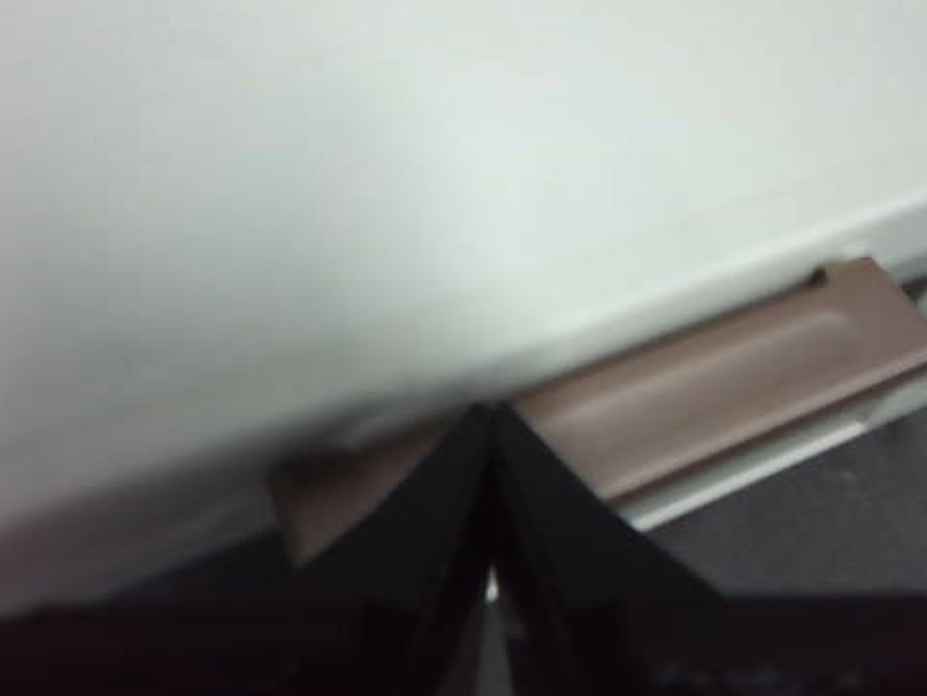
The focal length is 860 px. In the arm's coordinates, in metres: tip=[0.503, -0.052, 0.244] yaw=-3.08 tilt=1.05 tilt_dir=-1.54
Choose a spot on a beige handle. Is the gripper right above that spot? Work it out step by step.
Beige handle: pixel (723, 393)
Spot straight below the gripper: (489, 526)
Error right in the image ≈ 0.046 m
Error up in the image ≈ 0.032 m
Image right, in the arm's axes = (cos(yaw), sin(yaw)) = (cos(-3.08), sin(-3.08)) = (-0.998, -0.062)
Image up, in the arm's axes = (-sin(yaw), cos(yaw)) = (0.062, -0.998)
Move = error right × image right + error up × image up = 0.046 × (-0.998, -0.062) + 0.032 × (0.062, -0.998) = (-0.044, -0.035) m
New position = tip + move = (0.503, -0.052) + (-0.044, -0.035) = (0.459, -0.087) m
Distance to move = √((-0.044)² + (-0.035)²) = 0.056 m
Lined up (within 0.02 m)? 0.056 ≥ 0.02, so no
